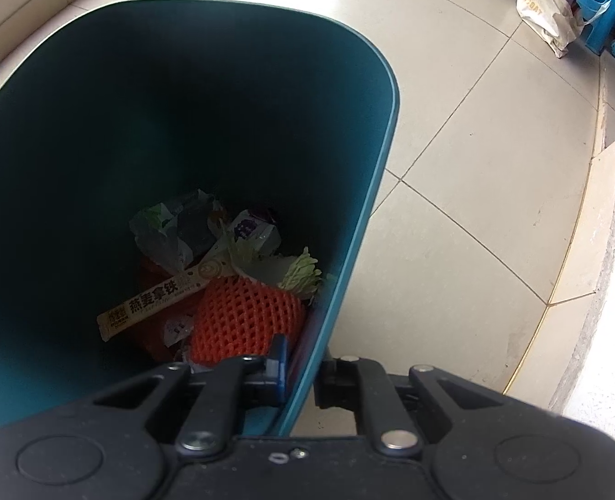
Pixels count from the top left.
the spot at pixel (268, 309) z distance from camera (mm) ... 278
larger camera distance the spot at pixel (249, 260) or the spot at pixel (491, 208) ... spot at pixel (491, 208)
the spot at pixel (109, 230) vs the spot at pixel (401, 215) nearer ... spot at pixel (109, 230)
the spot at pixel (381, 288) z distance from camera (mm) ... 383
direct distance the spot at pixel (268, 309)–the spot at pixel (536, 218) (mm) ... 412
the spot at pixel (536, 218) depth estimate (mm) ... 426
